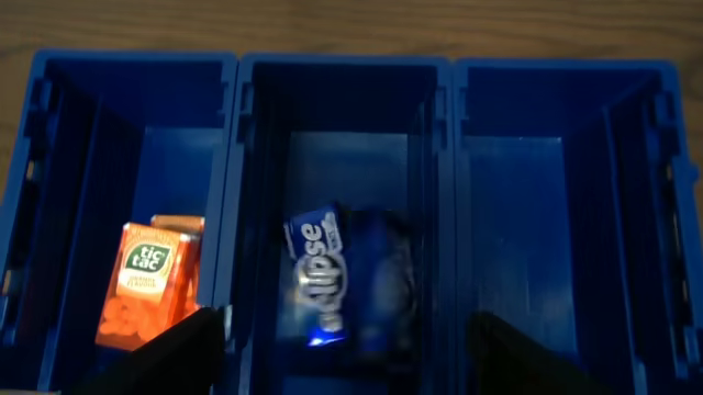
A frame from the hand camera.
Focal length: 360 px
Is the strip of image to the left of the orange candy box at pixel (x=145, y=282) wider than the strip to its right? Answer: no
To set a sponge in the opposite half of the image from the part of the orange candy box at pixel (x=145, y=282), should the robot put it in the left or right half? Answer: right
